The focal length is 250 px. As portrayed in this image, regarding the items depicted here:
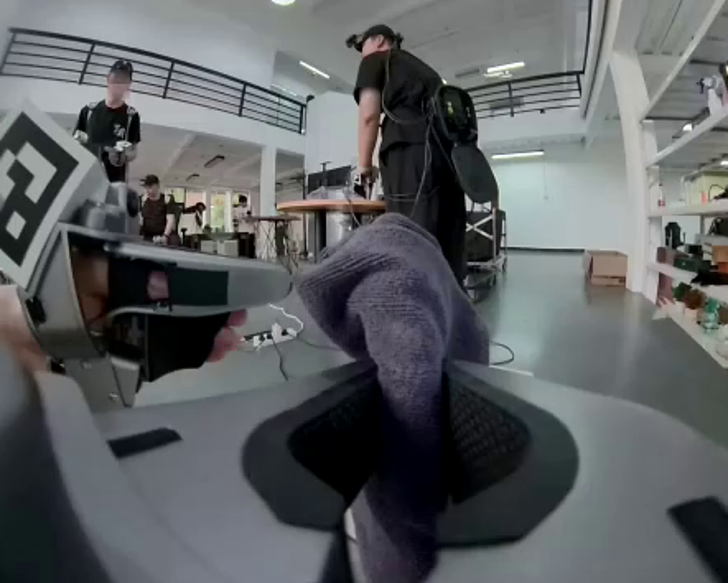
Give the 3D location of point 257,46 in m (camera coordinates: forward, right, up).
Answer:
(3.827, -2.702, 5.200)

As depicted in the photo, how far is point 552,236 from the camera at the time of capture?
418.7cm

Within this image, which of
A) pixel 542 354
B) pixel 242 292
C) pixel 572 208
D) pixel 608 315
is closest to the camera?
pixel 242 292

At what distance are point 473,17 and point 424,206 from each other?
6158 mm

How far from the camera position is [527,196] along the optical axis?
14.065ft

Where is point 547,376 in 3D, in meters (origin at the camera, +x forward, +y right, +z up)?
(0.849, 0.722, -0.383)

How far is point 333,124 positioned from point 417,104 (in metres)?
4.450

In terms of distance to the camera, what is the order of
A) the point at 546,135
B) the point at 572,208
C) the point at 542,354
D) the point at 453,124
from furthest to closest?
1. the point at 572,208
2. the point at 546,135
3. the point at 542,354
4. the point at 453,124

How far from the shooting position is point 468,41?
12.390 ft

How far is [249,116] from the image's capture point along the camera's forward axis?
428.8cm

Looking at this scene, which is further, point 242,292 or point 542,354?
point 542,354

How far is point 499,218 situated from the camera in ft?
7.813

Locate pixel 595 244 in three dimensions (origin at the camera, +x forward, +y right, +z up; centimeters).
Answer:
(365.8, 464.2, 74.6)

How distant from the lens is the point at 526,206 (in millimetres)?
4363

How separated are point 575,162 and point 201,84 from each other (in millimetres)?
7708

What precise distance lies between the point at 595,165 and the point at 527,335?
4.994m

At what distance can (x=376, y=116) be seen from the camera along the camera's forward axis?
94.4cm

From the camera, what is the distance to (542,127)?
3.098 m

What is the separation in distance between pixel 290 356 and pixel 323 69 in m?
7.212

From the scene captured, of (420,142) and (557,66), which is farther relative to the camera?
(557,66)

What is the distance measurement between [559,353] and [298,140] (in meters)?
6.083

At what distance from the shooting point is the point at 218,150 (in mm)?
4824

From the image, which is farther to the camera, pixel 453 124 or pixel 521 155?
pixel 521 155
